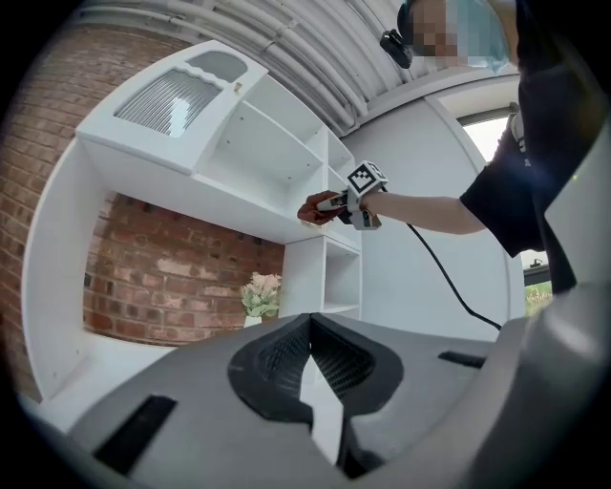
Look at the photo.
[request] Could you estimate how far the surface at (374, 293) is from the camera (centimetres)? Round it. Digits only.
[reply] 90
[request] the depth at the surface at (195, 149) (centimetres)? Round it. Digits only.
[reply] 21
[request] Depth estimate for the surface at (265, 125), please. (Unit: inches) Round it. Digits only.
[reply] 16
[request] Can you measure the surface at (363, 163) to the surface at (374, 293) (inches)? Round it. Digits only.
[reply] 34
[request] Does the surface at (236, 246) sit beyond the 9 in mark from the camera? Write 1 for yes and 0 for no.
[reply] 1
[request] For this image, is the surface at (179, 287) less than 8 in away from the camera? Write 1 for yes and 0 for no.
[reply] 0
